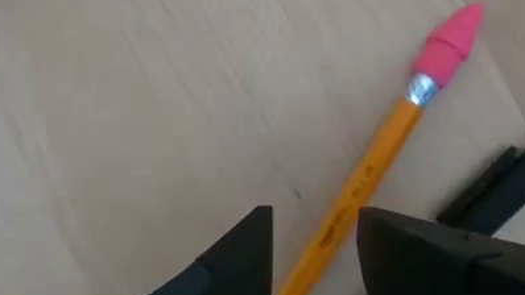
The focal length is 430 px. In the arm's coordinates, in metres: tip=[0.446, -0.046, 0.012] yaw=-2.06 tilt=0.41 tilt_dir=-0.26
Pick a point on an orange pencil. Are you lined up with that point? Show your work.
Orange pencil: at (364, 195)
Where the gripper would land: (318, 225)
Error right in the image ≈ 0.013 m
Error up in the image ≈ 0.009 m
Image right, in the arm's axes = (cos(yaw), sin(yaw)) = (cos(-2.06), sin(-2.06)) = (-0.470, -0.883)
Image up, in the arm's axes = (-sin(yaw), cos(yaw)) = (0.883, -0.470)
Move = error right × image right + error up × image up = 0.013 × (-0.470, -0.883) + 0.009 × (0.883, -0.470) = (0.002, -0.016) m
Goal = tip + move = (0.446, -0.046) + (0.002, -0.016) = (0.448, -0.062) m
Distance to move = √(0.002² + (-0.016)²) = 0.016 m
Lined up (within 0.02 m)? 0.016 < 0.02, so yes
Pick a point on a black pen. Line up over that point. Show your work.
Black pen: at (476, 208)
Where the gripper would land: (318, 225)
Error right in the image ≈ 0.043 m
Error up in the image ≈ 0.006 m
Image right, in the arm's axes = (cos(yaw), sin(yaw)) = (cos(-2.06), sin(-2.06)) = (-0.470, -0.883)
Image up, in the arm's axes = (-sin(yaw), cos(yaw)) = (0.883, -0.470)
Move = error right × image right + error up × image up = 0.043 × (-0.470, -0.883) + 0.006 × (0.883, -0.470) = (-0.015, -0.041) m
Goal = tip + move = (0.446, -0.046) + (-0.015, -0.041) = (0.431, -0.087) m
Distance to move = √((-0.015)² + (-0.041)²) = 0.044 m
Lined up to begin with (within 0.02 m)? 0.044 ≥ 0.02, so no
